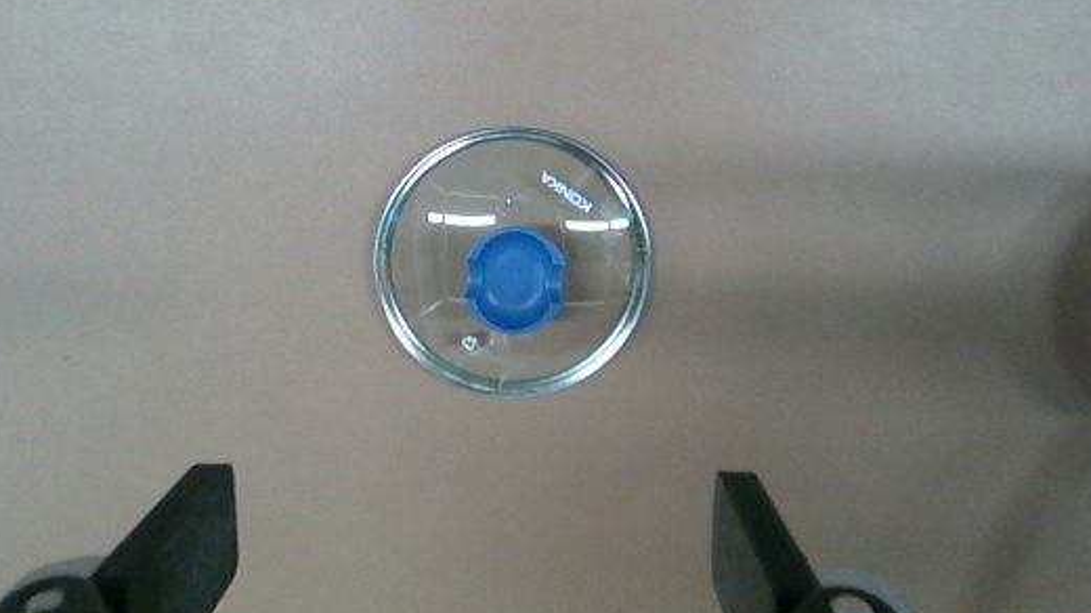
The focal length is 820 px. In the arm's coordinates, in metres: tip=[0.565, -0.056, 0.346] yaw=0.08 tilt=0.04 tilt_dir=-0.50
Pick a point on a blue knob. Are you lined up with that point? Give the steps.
Blue knob: pixel (512, 290)
Where the gripper would land: (492, 264)
Error right in the image ≈ 0.011 m
Error up in the image ≈ -0.015 m
Image right, in the arm's axes = (cos(yaw), sin(yaw)) = (cos(0.08), sin(0.08)) = (0.997, 0.080)
Image up, in the arm's axes = (-sin(yaw), cos(yaw)) = (-0.080, 0.997)
Move = error right · image right + error up · image up = 0.011 · (0.997, 0.080) + (-0.015) · (-0.080, 0.997) = (0.012, -0.014) m
Goal = tip + move = (0.565, -0.056) + (0.012, -0.014) = (0.577, -0.070) m
Distance to move = √(0.012² + (-0.014)²) = 0.018 m
Lined up (within 0.02 m)? 0.018 < 0.02, so yes
